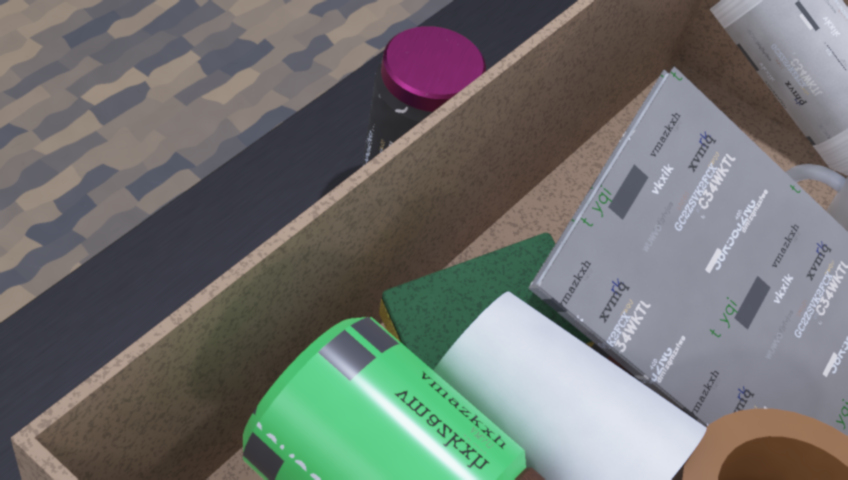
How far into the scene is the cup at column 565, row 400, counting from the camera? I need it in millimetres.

536

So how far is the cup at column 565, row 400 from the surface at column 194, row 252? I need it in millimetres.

306

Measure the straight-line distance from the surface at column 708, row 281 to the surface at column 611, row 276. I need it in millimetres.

60

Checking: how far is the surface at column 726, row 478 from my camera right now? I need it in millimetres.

582

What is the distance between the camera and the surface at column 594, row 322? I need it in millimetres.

591

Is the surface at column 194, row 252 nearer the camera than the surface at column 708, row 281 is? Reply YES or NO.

NO

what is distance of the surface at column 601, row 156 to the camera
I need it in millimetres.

849

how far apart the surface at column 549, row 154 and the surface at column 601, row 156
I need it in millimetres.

62

